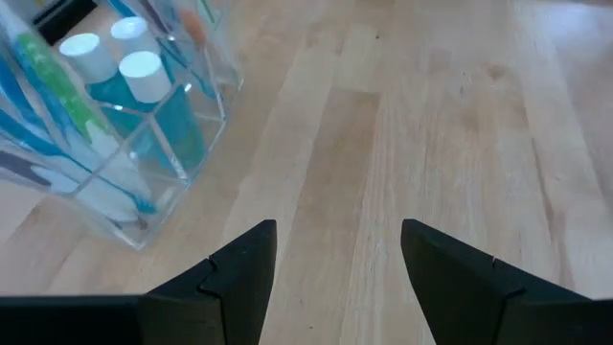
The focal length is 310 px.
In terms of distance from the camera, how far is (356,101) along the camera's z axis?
11.44 inches

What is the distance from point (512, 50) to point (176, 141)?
0.360 metres

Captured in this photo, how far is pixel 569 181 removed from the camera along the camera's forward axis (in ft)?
0.817

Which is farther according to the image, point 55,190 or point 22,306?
point 55,190

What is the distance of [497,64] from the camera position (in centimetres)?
32.5

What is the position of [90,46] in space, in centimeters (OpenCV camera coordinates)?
(-12.4, -7.3, 17.4)

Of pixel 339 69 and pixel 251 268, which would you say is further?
pixel 339 69

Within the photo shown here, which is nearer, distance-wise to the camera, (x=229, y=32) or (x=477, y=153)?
(x=477, y=153)

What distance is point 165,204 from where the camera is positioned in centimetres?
22.4

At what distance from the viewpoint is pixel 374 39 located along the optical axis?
13.47 inches

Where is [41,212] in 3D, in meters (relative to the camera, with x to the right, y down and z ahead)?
(-0.194, 0.027, 0.222)

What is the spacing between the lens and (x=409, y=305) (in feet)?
0.640

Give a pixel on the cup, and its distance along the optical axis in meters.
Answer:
(114,144), 0.177 meters

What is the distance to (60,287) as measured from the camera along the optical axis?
0.195 m

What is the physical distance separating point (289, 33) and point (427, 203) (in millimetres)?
238

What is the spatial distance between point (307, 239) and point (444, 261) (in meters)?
0.146

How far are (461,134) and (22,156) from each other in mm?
304

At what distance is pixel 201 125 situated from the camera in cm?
26.1
